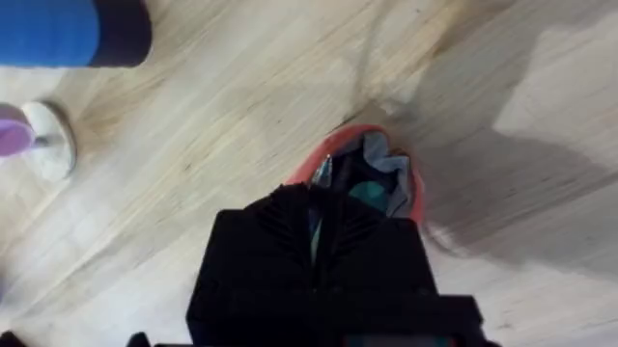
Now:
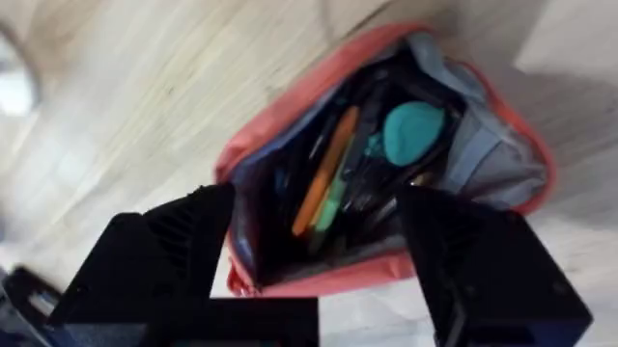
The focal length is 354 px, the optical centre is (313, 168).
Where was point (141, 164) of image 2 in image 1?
[152, 227]
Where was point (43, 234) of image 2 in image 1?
[41, 295]
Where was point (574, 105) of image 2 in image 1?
[488, 190]
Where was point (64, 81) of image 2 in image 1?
[99, 155]
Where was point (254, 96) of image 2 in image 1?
[255, 174]
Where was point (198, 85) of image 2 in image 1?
[211, 163]
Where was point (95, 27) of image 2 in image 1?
[135, 116]
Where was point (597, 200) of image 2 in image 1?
[516, 264]
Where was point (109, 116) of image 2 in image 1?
[132, 185]
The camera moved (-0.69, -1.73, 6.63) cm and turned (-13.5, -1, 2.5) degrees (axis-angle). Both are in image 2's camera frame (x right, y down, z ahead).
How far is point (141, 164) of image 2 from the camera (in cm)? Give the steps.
In image 1: (152, 227)
Lens distortion: small
Without the rotation = (152, 227) rotated by (13.5, 1, -2.5) degrees = (162, 150)
Shift in x = 162 − 141 = 21 px
Pixels from centre = 162 − 313 = -151 px
Depth = (focal length × move right − pixels from centre × move ahead) ÷ shift = (354 × (-0.69) − (-151) × 6.63) ÷ 21 = (-244.26 − (-1001.13)) ÷ 21 = 756.87 ÷ 21 = 36.0 cm
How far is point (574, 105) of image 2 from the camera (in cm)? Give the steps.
In image 1: (488, 190)
Lens distortion: small
Without the rotation = (488, 190) rotated by (13.5, 1, -2.5) degrees = (498, 98)
Shift in x = 498 − 574 = -76 px
Pixels from centre = 498 − 313 = 185 px
Depth = (focal length × move right − pixels from centre × move ahead) ÷ shift = (354 × (-0.69) − 185 × 6.63) ÷ (-76) = (-244.26 − 1226.55) ÷ (-76) = -1470.81 ÷ (-76) = 19.4 cm
